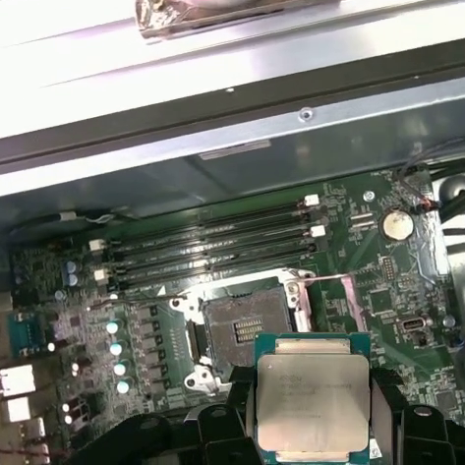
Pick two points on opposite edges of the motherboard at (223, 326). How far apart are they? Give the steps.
Actual size ≈ 30.6 cm
Edges: (8, 359), (450, 293)
Apparent size = sqrt((450 - 8)^2 + (359 - 293)^2) = 447 px
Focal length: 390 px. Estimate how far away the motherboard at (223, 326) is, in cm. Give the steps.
Distance from the camera = focal length * actual size / apparent size = 390 * 30.6 / 447 = 26.7 cm
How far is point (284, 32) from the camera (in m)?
0.302
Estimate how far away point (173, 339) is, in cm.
27.1
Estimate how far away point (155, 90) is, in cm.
30.7
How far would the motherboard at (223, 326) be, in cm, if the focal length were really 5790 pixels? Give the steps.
Distance from the camera = focal length * actual size / apparent size = 5790 * 30.6 / 447 = 396.4 cm
